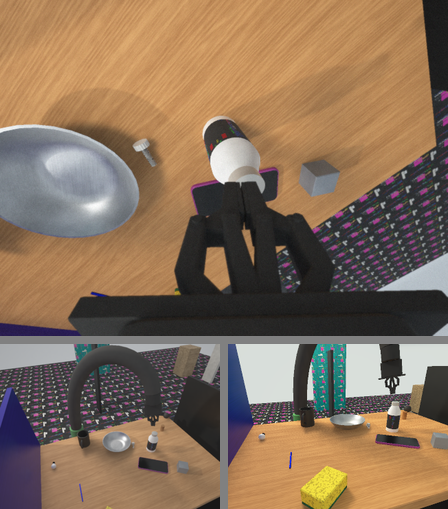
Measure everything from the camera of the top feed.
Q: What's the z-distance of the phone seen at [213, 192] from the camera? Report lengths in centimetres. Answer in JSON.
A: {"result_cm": 31}
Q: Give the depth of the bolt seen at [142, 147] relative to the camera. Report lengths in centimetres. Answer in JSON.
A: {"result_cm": 23}
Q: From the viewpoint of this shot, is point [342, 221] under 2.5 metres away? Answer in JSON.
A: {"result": true}
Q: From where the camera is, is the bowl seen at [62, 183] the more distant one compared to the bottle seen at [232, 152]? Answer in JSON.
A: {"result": true}
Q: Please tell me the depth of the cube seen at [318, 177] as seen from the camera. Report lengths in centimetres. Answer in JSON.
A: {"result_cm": 29}
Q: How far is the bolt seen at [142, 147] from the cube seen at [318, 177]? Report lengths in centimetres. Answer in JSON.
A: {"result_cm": 26}
